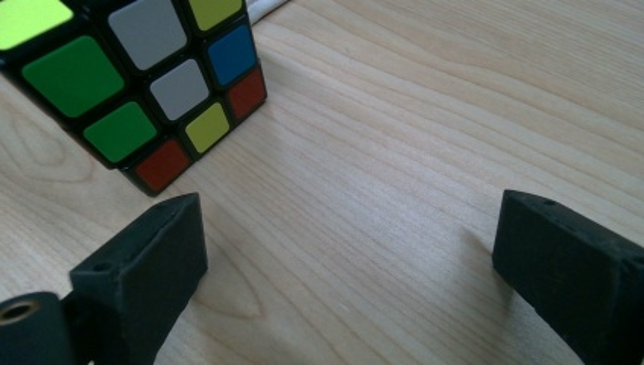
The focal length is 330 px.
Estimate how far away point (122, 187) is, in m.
0.111
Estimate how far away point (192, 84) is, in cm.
9.7
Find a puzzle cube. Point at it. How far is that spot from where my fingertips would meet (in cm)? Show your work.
Where the fingertips would meet: pixel (347, 208), depth ~ 11.2 cm
Puzzle cube: pixel (129, 75), depth ~ 8.1 cm
Forward = object depth - fingertip depth = 8.1 - 11.2 = -3.1 cm
Right of the fingertips ~ -5.7 cm
Down from the fingertips ~ -3.5 cm
Straight-line distance = sqrt(forward**2 + right**2 + down**2) = sqrt((-3.1)**2 + (-5.7)**2 + (-3.5)**2) = 7.4 cm
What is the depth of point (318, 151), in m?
0.118
